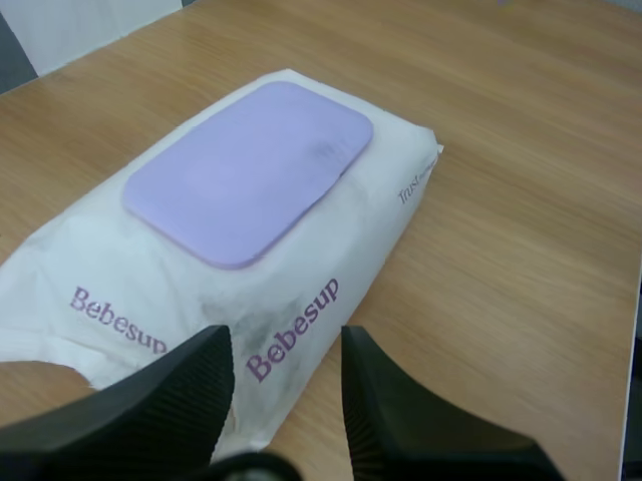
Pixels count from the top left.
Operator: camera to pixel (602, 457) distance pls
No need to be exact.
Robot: ~0.19 metres
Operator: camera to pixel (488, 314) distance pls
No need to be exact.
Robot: ~0.23 metres
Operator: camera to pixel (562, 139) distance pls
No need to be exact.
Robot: ~0.33 metres
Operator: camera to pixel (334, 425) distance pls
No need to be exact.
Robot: ~0.18 metres
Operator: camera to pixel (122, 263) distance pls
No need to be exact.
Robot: ~0.14 metres
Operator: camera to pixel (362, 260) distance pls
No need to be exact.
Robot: ~0.17 metres
